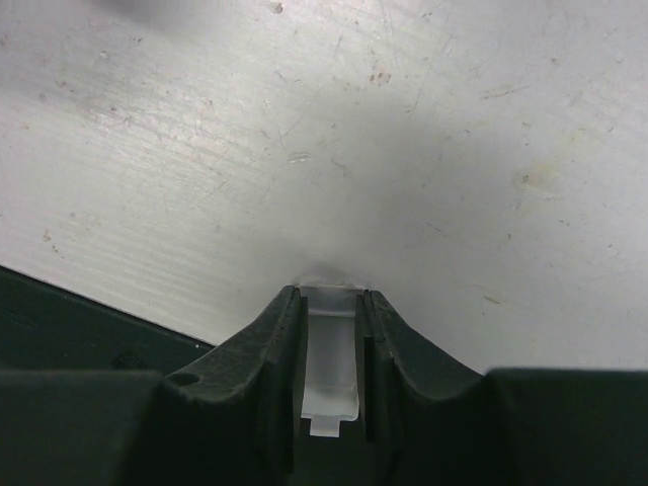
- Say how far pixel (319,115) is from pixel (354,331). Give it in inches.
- 2.9 inches.
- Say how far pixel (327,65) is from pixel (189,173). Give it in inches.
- 2.1 inches.
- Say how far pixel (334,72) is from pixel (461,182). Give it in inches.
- 2.0 inches.
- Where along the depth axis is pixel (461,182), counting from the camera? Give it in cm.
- 13.5 centimetres.
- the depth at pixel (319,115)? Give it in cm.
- 13.1 centimetres.
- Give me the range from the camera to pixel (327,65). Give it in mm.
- 126 millimetres.
